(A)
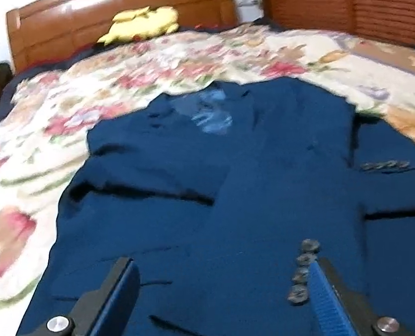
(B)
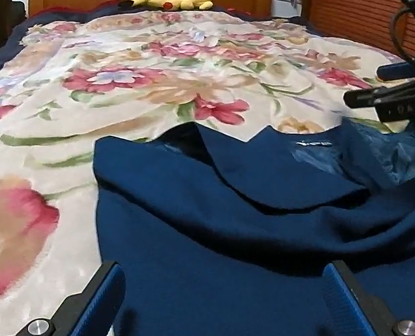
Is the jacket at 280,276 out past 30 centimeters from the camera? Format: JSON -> {"value": false}
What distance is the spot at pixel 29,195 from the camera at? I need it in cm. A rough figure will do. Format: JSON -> {"value_cm": 26}
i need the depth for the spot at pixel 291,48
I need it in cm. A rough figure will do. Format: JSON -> {"value_cm": 93}
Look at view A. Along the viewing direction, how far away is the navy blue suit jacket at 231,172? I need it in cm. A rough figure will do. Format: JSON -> {"value_cm": 34}
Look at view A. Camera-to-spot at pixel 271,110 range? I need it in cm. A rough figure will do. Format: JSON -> {"value_cm": 51}
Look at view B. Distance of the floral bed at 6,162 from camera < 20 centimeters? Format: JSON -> {"value": false}
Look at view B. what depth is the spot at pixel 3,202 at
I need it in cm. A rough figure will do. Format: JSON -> {"value_cm": 25}
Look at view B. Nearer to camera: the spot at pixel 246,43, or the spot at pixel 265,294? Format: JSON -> {"value": "spot at pixel 265,294"}
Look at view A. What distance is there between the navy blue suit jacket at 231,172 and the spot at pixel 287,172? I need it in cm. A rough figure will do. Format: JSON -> {"value_cm": 6}
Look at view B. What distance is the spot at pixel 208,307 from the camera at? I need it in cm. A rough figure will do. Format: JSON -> {"value_cm": 16}
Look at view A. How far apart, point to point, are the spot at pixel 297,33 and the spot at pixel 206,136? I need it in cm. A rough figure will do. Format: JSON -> {"value_cm": 79}
